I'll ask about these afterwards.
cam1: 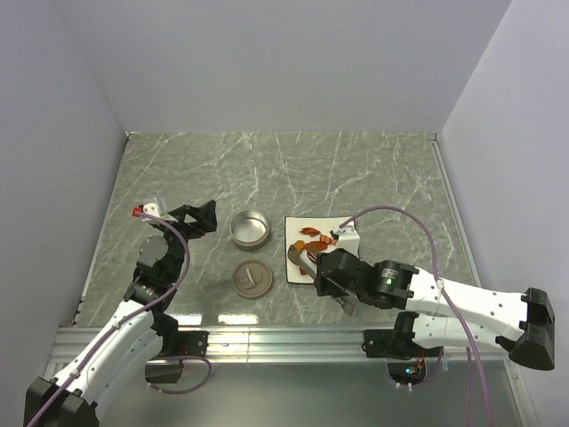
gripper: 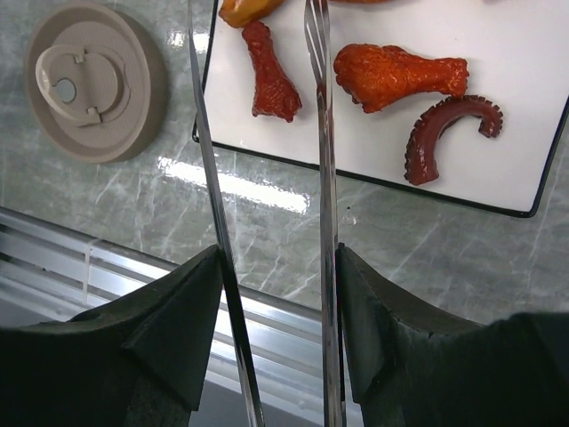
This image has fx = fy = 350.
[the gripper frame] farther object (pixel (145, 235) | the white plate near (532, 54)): pixel (145, 235)
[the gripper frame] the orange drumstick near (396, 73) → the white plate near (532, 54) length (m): 0.074
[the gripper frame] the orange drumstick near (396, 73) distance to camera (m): 0.187
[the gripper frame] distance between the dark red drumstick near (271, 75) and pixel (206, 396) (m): 0.273
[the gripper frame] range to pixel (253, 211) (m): 0.261
